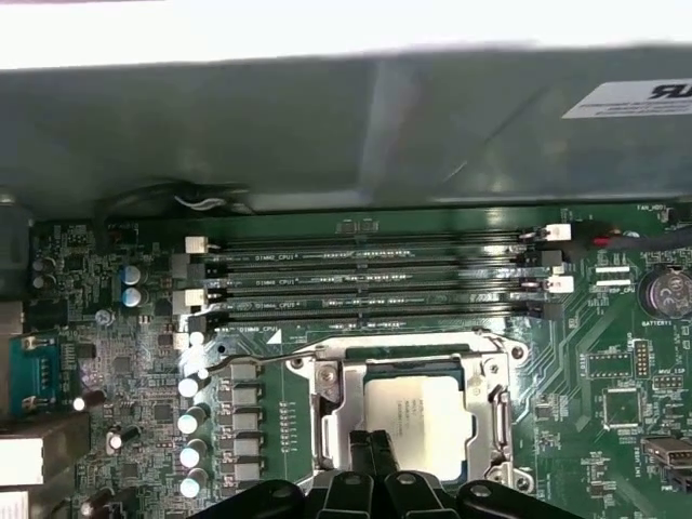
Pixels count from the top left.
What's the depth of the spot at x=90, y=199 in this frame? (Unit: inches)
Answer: 6.0
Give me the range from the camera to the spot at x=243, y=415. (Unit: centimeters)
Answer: 17.3
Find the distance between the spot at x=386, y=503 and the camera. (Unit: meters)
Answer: 0.102
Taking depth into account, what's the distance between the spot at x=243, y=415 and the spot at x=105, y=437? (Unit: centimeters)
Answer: 6.0
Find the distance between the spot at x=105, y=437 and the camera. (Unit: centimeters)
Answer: 17.7
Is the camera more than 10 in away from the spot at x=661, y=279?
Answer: no
